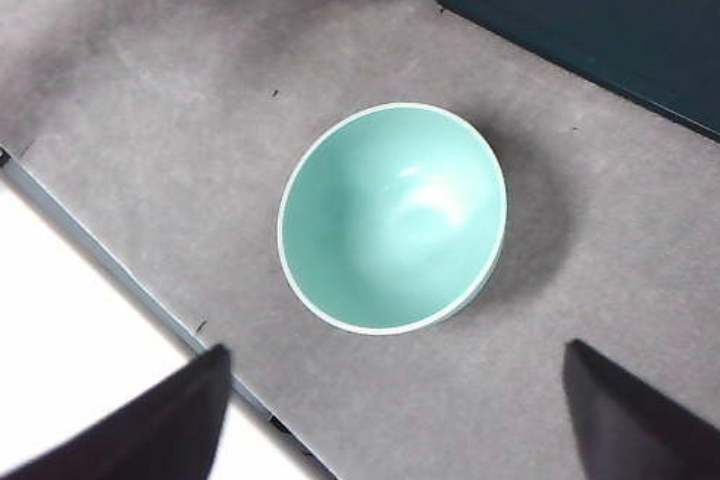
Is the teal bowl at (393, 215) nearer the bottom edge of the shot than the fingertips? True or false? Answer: false
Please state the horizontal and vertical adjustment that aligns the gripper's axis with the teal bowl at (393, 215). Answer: 0.3 cm to the left; 7.0 cm down
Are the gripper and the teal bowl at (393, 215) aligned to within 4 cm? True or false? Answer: false
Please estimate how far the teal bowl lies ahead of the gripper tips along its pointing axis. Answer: 24.5 cm
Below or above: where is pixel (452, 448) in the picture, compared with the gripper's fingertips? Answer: below
